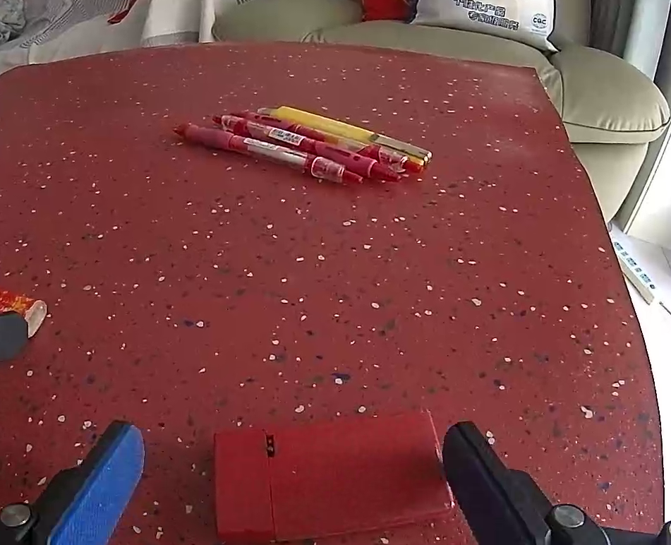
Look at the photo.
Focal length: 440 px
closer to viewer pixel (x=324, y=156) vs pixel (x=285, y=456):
pixel (x=285, y=456)
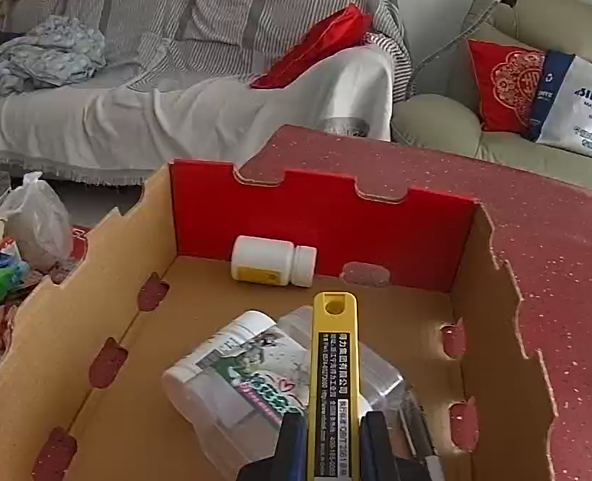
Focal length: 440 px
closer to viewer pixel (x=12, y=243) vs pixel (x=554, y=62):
pixel (x=12, y=243)
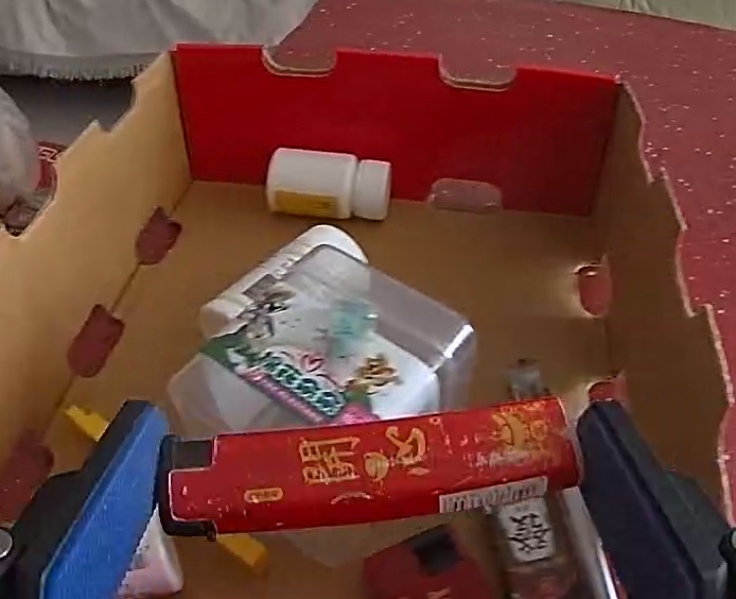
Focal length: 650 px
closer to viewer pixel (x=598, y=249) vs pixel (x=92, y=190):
pixel (x=92, y=190)
